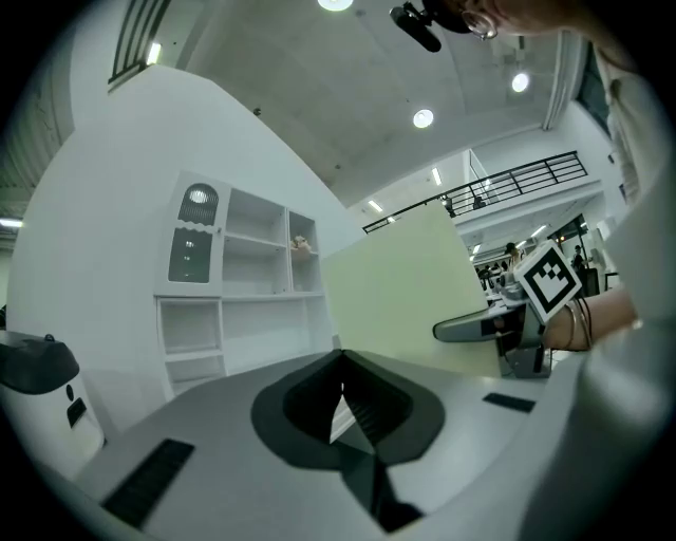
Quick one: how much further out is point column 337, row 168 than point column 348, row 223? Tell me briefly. Approximately 2.24m.
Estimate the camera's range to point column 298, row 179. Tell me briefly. Roughly 1.54m from the viewpoint.
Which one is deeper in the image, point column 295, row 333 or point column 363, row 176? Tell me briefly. Looks like point column 363, row 176.
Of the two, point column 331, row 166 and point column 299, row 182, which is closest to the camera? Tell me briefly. Looks like point column 299, row 182.
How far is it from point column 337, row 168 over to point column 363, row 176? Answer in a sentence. That's roughly 0.90m.
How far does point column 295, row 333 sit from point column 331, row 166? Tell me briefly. About 4.75m.
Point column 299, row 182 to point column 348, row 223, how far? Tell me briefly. 0.83m
